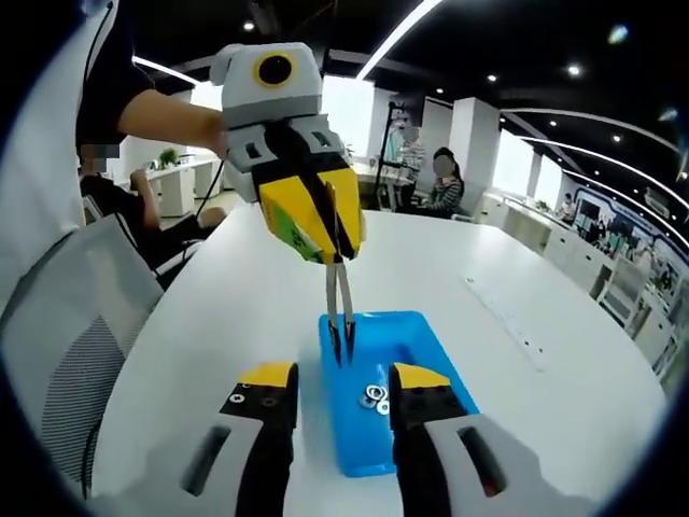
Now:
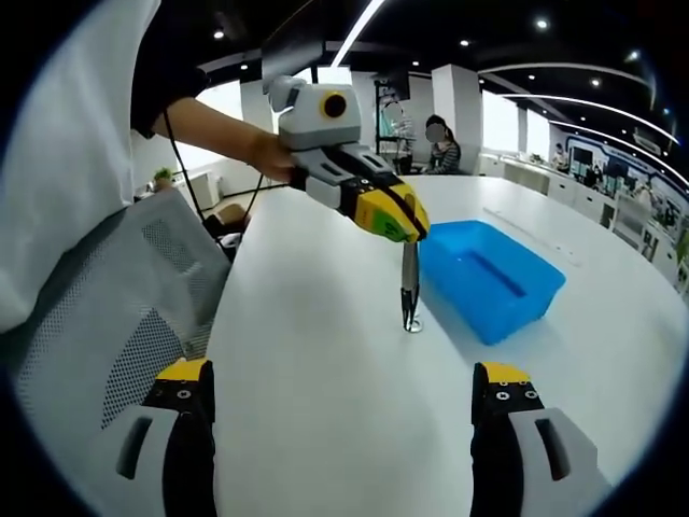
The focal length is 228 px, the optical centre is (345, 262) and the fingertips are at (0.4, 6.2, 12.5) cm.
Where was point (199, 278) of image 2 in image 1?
[134, 302]
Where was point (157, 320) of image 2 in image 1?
[102, 326]
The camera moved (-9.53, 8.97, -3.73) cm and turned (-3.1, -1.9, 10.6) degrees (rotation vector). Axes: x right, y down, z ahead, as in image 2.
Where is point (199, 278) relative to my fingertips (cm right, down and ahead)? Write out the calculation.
Same point in image 1: (134, 302)
Lens distortion: too large to triangulate
Depth by eye: about 26.5 cm
Right of the camera: about -19.9 cm
Down from the camera: about 2.1 cm
From the fingertips = (right, down, depth) - fingertips = (-19.9, 2.1, 26.5) - (0.4, 6.2, 12.5) = (-20.3, -4.1, 14.0) cm
Is that point where the fingertips would close? no
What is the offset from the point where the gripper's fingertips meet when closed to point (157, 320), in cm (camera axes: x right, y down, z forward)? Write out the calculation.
Same point in image 1: (102, 326)
Lens distortion: too large to triangulate
Depth by eye: about 17.5 cm
Right of the camera: about -19.9 cm
Down from the camera: about 6.1 cm
From the fingertips = (right, down, depth) - fingertips = (-19.9, 6.1, 17.5) - (0.4, 6.2, 12.5) = (-20.3, -0.1, 5.0) cm
Is that point where the fingertips would close? no
